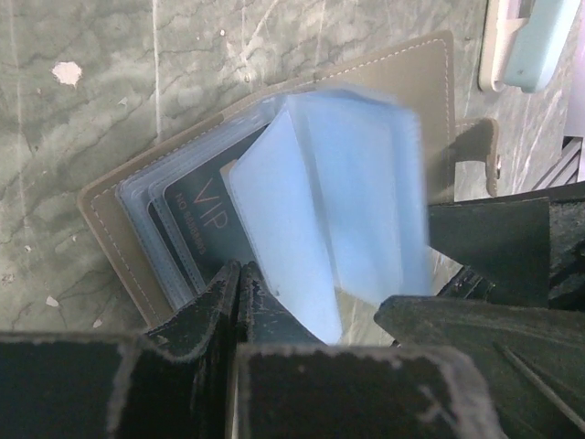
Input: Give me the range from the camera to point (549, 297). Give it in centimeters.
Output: I'd say 18.0 cm.
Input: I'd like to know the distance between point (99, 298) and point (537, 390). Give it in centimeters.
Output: The distance is about 13.3 cm.
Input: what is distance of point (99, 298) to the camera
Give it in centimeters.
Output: Depth: 12.6 cm.
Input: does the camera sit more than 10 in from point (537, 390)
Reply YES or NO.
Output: NO.
